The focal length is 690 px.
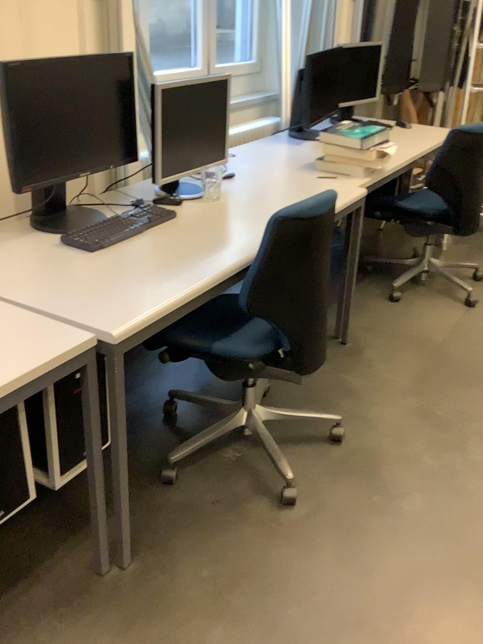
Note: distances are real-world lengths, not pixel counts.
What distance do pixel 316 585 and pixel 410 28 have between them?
140 inches

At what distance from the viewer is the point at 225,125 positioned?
9.83 ft

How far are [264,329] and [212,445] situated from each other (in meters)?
0.47

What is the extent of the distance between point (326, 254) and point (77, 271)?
72 centimetres

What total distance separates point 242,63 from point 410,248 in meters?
1.69

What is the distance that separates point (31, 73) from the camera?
1908mm

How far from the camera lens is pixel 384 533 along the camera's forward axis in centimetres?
206

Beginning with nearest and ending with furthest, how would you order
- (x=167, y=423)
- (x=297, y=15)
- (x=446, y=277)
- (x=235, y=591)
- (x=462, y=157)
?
1. (x=235, y=591)
2. (x=167, y=423)
3. (x=462, y=157)
4. (x=446, y=277)
5. (x=297, y=15)

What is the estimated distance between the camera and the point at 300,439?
2451 mm

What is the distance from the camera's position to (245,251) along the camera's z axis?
6.78 ft

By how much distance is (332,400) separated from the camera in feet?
8.93

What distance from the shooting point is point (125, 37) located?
251 cm

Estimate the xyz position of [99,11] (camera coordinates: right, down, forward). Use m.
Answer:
(-0.51, -1.12, 2.46)

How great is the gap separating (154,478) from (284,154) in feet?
5.76

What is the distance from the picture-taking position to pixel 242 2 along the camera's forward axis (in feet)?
14.4

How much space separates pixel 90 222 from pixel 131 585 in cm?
109

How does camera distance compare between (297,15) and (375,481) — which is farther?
(297,15)

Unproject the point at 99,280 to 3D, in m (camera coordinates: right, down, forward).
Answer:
(-0.38, -0.11, 1.87)

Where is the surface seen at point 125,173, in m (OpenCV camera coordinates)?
(-0.45, -0.57, 2.66)

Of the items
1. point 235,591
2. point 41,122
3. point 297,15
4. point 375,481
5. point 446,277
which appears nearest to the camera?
point 235,591

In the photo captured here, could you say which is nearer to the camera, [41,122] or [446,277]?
[41,122]

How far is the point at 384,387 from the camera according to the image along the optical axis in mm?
2816

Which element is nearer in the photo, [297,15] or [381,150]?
[381,150]
